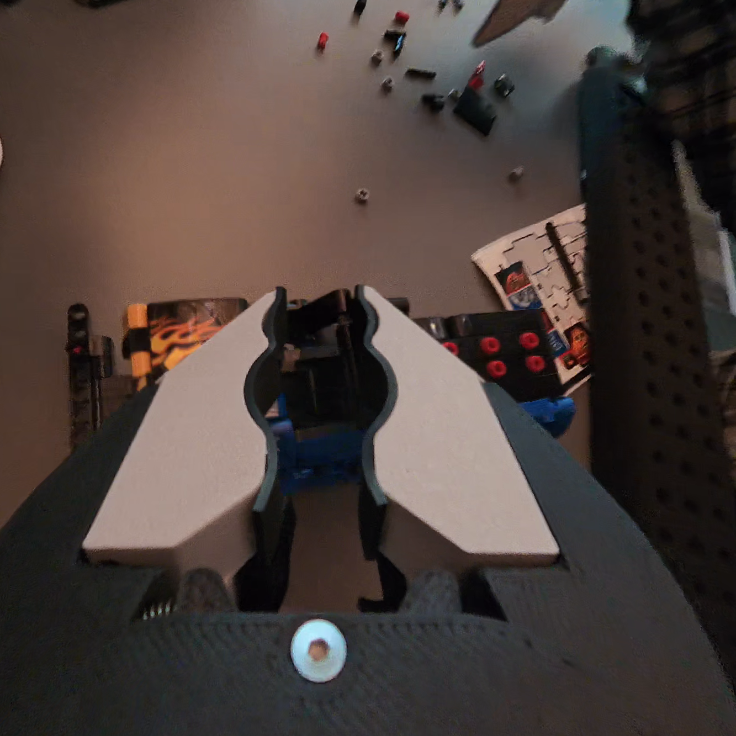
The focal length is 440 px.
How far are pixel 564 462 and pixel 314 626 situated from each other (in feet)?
0.166

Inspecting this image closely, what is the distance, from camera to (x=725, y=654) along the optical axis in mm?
264

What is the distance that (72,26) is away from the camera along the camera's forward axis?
205 millimetres

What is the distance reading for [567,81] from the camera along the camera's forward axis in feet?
1.319

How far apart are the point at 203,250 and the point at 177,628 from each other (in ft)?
0.624

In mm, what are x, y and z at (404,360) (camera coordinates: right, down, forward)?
(7, -2, 103)

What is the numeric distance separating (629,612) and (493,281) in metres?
0.244

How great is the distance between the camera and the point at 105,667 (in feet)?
0.154

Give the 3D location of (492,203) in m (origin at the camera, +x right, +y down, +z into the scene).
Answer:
(0.083, -0.116, 0.313)

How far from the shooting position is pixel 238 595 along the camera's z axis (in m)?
0.179

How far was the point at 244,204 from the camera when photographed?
22.5cm

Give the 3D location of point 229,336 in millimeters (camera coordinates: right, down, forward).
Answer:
(-35, -8, 107)

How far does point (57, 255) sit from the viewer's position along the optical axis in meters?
0.177

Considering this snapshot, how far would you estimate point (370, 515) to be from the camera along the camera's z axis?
0.076m

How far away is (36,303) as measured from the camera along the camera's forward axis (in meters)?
0.169
